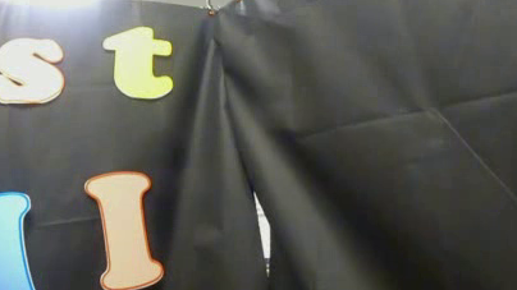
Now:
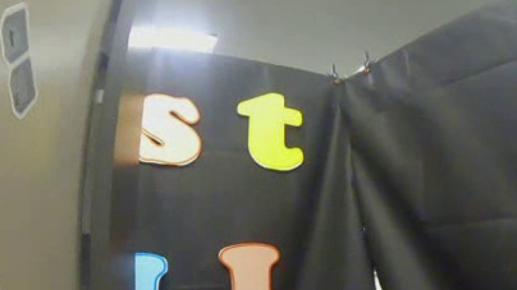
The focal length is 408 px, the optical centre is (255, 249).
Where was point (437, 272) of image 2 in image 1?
[311, 186]
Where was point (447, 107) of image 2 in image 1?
[313, 20]
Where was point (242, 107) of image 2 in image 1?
[108, 43]
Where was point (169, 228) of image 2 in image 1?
[31, 165]
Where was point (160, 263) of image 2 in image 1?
[23, 201]
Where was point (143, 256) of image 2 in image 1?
[3, 194]
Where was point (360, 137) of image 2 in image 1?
[232, 61]
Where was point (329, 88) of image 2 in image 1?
[203, 20]
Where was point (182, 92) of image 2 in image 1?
[45, 33]
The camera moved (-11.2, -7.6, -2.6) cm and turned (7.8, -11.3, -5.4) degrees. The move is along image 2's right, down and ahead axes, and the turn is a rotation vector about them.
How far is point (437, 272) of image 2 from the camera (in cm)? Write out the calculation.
Match in image 1: (311, 186)
Lens distortion: too large to triangulate
Depth ~ 84.7 cm
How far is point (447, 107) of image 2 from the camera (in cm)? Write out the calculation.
Match in image 1: (313, 20)
Lens distortion: too large to triangulate
Depth ~ 82.6 cm
